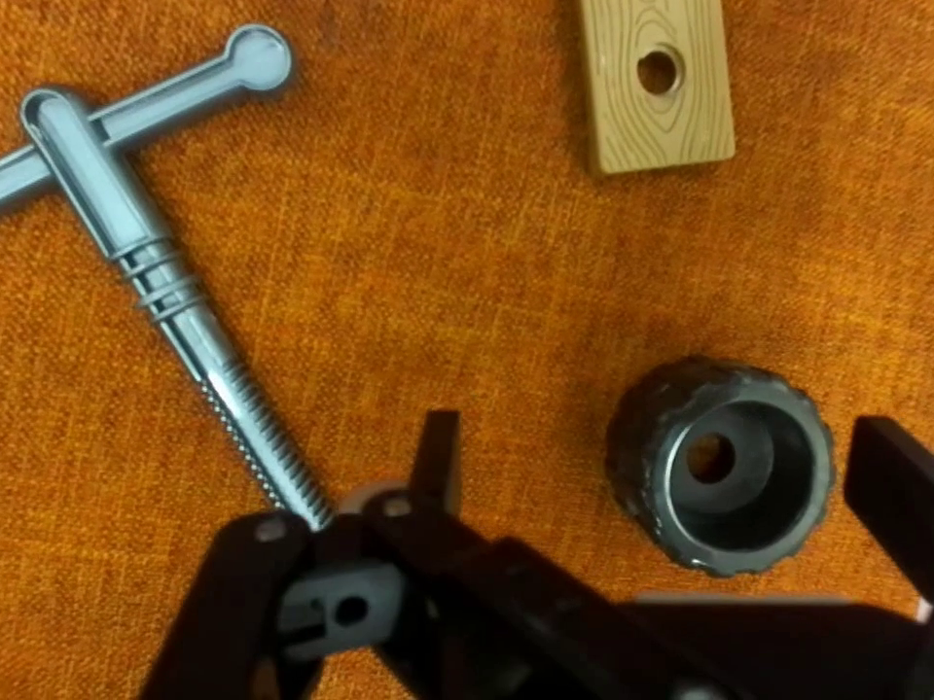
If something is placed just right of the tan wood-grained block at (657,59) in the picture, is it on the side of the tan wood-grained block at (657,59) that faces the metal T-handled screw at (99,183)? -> no
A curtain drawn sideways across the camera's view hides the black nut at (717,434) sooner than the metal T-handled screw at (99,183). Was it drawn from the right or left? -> right
